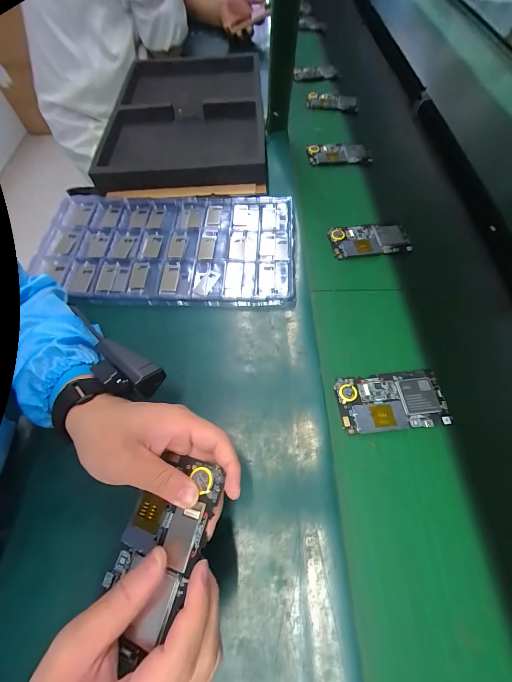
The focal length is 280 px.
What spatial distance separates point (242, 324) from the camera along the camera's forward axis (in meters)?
0.378

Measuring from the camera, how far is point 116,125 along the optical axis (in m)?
0.569

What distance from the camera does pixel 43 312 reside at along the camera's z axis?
1.027 feet

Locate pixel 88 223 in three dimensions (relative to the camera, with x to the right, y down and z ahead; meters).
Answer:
(-0.279, -0.197, 0.463)

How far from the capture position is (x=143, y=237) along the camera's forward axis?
453 millimetres

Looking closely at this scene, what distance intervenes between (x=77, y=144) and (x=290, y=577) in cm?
115.2

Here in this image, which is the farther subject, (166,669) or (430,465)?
(430,465)

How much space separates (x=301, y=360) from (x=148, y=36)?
952mm

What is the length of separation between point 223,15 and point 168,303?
116.6 cm

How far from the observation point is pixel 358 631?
244mm

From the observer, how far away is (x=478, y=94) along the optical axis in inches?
44.29

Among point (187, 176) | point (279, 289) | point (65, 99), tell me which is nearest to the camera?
point (279, 289)

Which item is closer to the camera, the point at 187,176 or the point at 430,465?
the point at 430,465

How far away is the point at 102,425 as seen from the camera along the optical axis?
220mm

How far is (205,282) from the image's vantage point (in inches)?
15.95

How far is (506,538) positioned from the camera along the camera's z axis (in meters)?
0.476

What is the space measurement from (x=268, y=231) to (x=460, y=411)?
49.2 cm

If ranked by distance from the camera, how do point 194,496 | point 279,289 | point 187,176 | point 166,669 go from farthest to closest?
point 187,176
point 279,289
point 194,496
point 166,669

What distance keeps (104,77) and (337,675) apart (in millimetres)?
1198

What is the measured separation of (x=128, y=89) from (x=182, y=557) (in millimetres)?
1038

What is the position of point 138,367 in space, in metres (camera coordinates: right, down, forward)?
(-0.112, 0.025, 0.263)

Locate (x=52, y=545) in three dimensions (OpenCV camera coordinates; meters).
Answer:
(-0.203, 0.204, 0.277)

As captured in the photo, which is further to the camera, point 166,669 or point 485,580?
point 485,580
